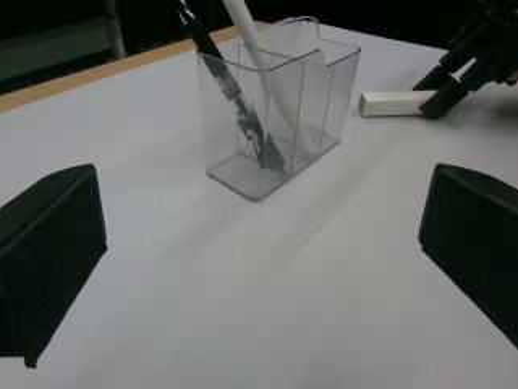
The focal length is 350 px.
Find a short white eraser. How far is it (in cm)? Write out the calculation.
Position in the image: (379, 102)
Opposite edges: (358, 103), (421, 103)
Apparent size = 421 - 358 = 63 px
Real size ≈ 6.4 cm
Depth = focal length · real size / apparent size = 350 · 6.4 / 63 = 35.6 cm
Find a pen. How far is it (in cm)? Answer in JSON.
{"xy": [267, 154], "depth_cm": 24.9}
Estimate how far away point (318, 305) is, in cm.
20.2
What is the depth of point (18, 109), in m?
0.390
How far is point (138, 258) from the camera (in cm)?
22.9
